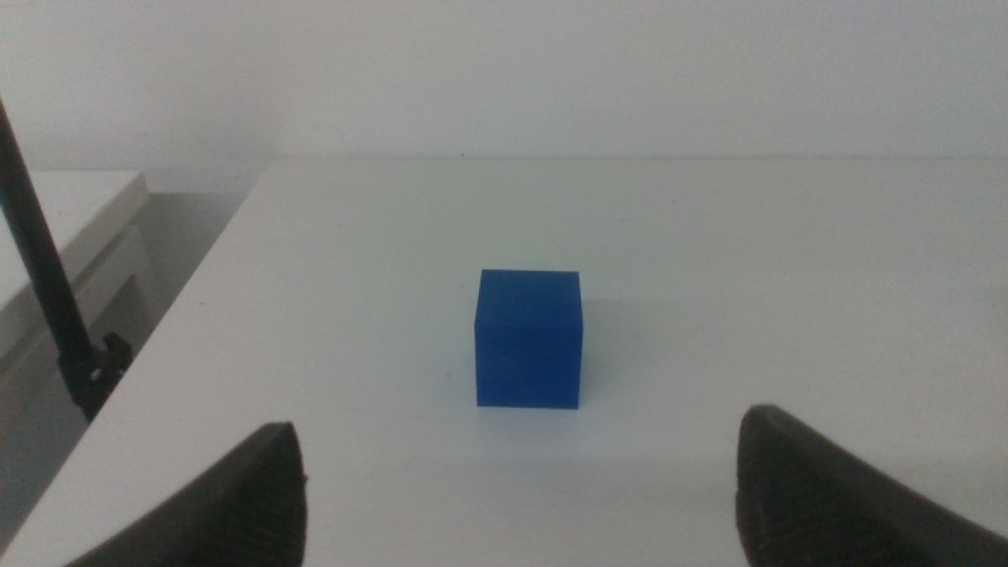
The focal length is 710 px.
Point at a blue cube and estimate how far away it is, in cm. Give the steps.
Pixel: (531, 337)
Edge pixels: (528, 271), (528, 407)
Size in pixels = 407 − 271 = 136 px
Real size ≈ 6.7 cm
Depth = focal length × real size ÷ size in pixels = 710 × 6.7 ÷ 136 = 35.0 cm
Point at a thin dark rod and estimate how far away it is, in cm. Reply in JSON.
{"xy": [48, 268], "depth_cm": 43.3}
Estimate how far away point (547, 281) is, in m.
0.356
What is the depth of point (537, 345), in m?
0.330
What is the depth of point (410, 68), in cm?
59.1
